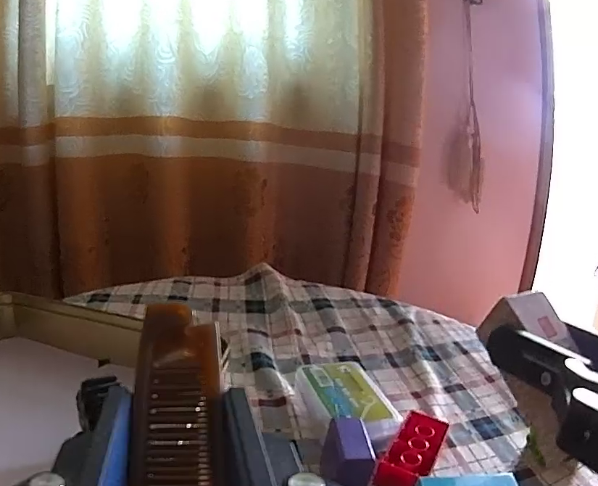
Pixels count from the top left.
- The brown comb at pixel 181,482 — depth (centimetres)? A rough figure will do. Number only.
= 9
- Depth estimate for the plaid tablecloth at pixel 371,330, please. In centimetres, please. A rough figure will do. Number only.
= 44
- At what distance from the camera does the green-white pack at pixel 346,391 appear (centimetres)? A rough figure will do. Number only.
= 29
- is the point at 354,278 further away than 200 cm from cam
= no
- The red brick at pixel 414,442 and the purple block at pixel 348,450: which of them is farther from the lens?
= red brick
- Need depth of the point at 429,454 from the camera. In centimetres, please. A rough figure will do. Number only.
= 24
- Camera distance of the point at 354,33 (centimetres)? A rough figure will do. Number only.
= 69
